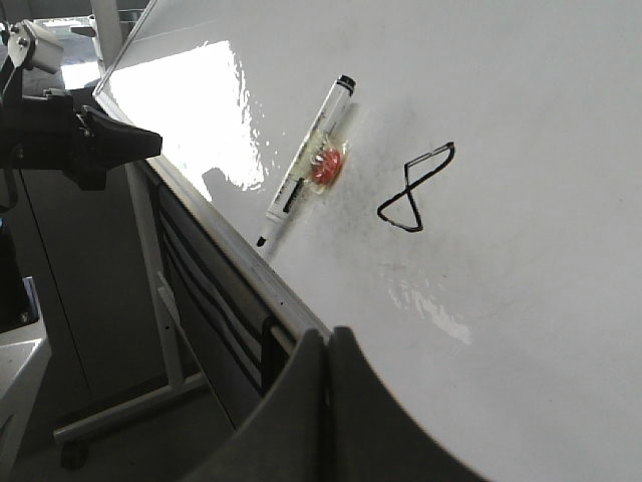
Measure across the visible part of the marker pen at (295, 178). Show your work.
Real span ≈ 13.9 cm
Edges: (259, 246), (349, 77)
Apparent span = √((349 - 259)² + (246 - 77)²) = 191 px
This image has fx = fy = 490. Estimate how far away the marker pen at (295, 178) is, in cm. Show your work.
Depth = focal length × real span / apparent span = 490 × 13.9 / 191 = 35.7 cm
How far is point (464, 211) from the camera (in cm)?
27.7
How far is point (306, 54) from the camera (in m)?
0.453
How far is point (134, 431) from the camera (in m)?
1.279
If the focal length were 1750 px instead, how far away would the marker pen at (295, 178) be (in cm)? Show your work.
Depth = focal length × real span / apparent span = 1750 × 13.9 / 191 = 127.4 cm
